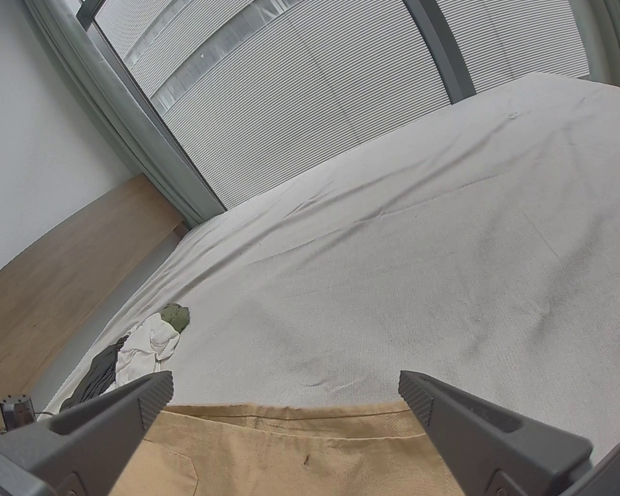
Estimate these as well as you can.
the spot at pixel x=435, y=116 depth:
31.3 inches
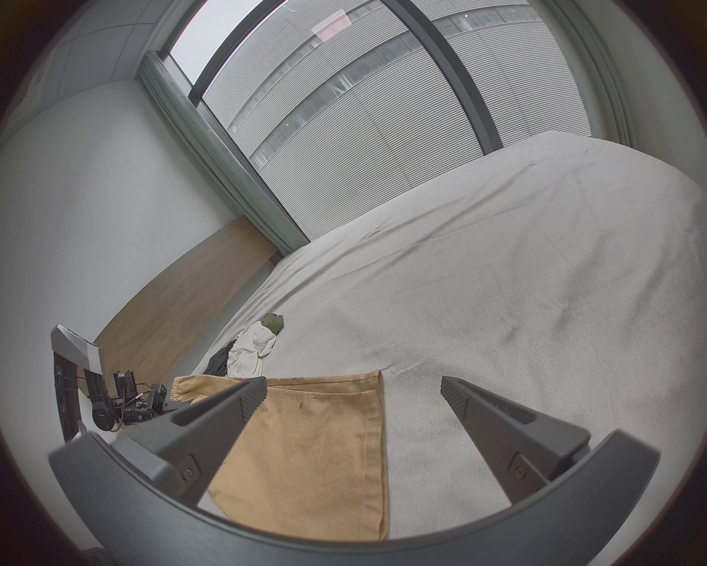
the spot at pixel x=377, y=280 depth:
16.8 inches
